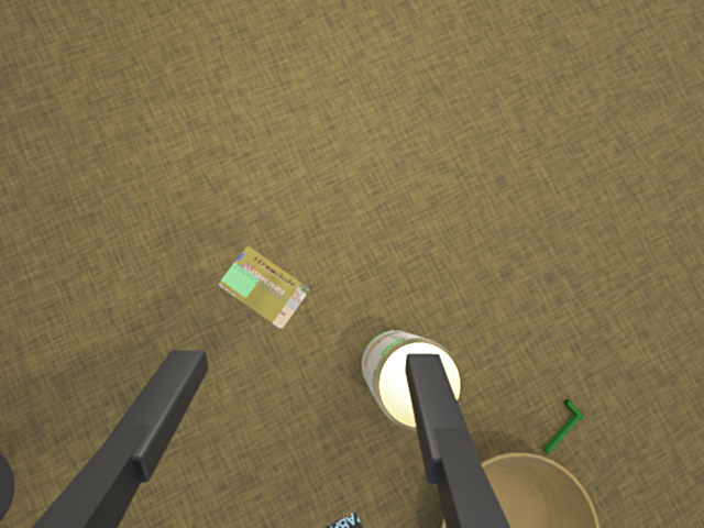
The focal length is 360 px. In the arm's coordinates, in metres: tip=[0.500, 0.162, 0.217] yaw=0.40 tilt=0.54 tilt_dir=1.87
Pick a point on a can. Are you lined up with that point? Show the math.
Can: pixel (392, 375)
Where the gripper would land: (320, 322)
Offset right in the image ~ 0.060 m
Offset up in the image ~ -0.038 m
Image right, in the arm's axes = (cos(yaw), sin(yaw)) = (cos(0.40), sin(0.40)) = (0.921, 0.389)
Image up, in the arm's axes = (-sin(yaw), cos(yaw)) = (-0.389, 0.921)
Move = offset right * image right + offset up * image up = 0.060 * (0.921, 0.389) + (-0.038) * (-0.389, 0.921) = (0.070, -0.012) m
Goal = tip + move = (0.500, 0.162) + (0.070, -0.012) = (0.570, 0.150) m
Length of the move = sqrt(0.070**2 + (-0.012)**2) = 0.071 m
Lined up (within 0.02 m)? 0.071 >= 0.02, so no
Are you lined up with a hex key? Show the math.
Hex key: pixel (565, 427)
Where the gripper would land: (320, 322)
Offset right in the image ~ 0.275 m
Offset up in the image ~ -0.114 m
Image right, in the arm's axes = (cos(yaw), sin(yaw)) = (cos(0.40), sin(0.40)) = (0.921, 0.389)
Image up, in the arm's axes = (-sin(yaw), cos(yaw)) = (-0.389, 0.921)
Move = offset right * image right + offset up * image up = 0.275 * (0.921, 0.389) + (-0.114) * (-0.389, 0.921) = (0.298, 0.002) m
Goal = tip + move = (0.500, 0.162) + (0.298, 0.002) = (0.798, 0.164) m
Length of the move = sqrt(0.298**2 + 0.002**2) = 0.298 m
Lined up (within 0.02 m)? 0.298 >= 0.02, so no
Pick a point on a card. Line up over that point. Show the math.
Card: pixel (264, 287)
Where the gripper would land: (320, 322)
Offset right in the image ~ -0.062 m
Offset up in the image ~ 0.037 m
Image right, in the arm's axes = (cos(yaw), sin(yaw)) = (cos(0.40), sin(0.40)) = (0.921, 0.389)
Image up, in the arm's axes = (-sin(yaw), cos(yaw)) = (-0.389, 0.921)
Move = offset right * image right + offset up * image up = -0.062 * (0.921, 0.389) + 0.037 * (-0.389, 0.921) = (-0.071, 0.010) m
Goal = tip + move = (0.500, 0.162) + (-0.071, 0.010) = (0.429, 0.172) m
Length of the move = sqrt((-0.071)**2 + 0.010**2) = 0.072 m
Already lined up (within 0.02 m)? 0.072 >= 0.02, so no
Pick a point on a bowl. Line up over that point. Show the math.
Bowl: pixel (538, 493)
Where the gripper would land: (320, 322)
Offset right in the image ~ 0.237 m
Offset up in the image ~ -0.181 m
Image right, in the arm's axes = (cos(yaw), sin(yaw)) = (cos(0.40), sin(0.40)) = (0.921, 0.389)
Image up, in the arm's axes = (-sin(yaw), cos(yaw)) = (-0.389, 0.921)
Move = offset right * image right + offset up * image up = 0.237 * (0.921, 0.389) + (-0.181) * (-0.389, 0.921) = (0.289, -0.075) m
Goal = tip + move = (0.500, 0.162) + (0.289, -0.075) = (0.789, 0.087) m
Length of the move = sqrt(0.289**2 + (-0.075)**2) = 0.299 m
Already lined up (within 0.02 m)? 0.299 >= 0.02, so no
